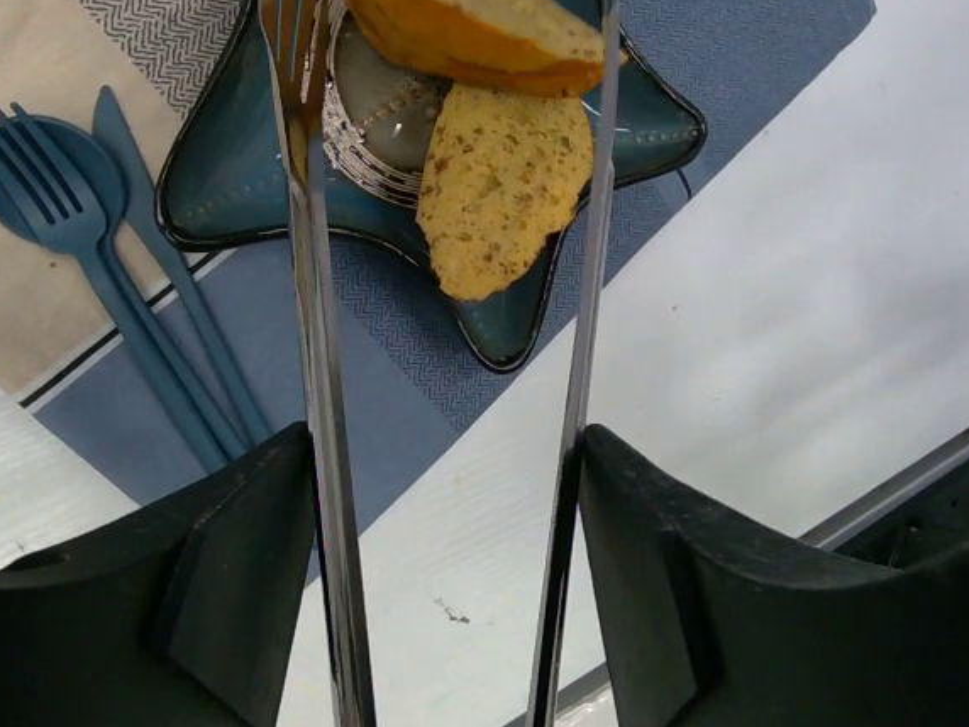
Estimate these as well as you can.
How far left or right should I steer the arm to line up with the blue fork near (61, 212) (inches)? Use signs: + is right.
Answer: -5.2
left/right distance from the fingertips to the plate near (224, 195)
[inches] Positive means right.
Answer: -3.0
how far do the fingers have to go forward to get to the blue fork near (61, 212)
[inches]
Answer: 3.7
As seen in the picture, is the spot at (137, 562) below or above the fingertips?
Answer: Below.
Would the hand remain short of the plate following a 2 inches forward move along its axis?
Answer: Yes.
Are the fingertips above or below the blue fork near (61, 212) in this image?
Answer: Below.
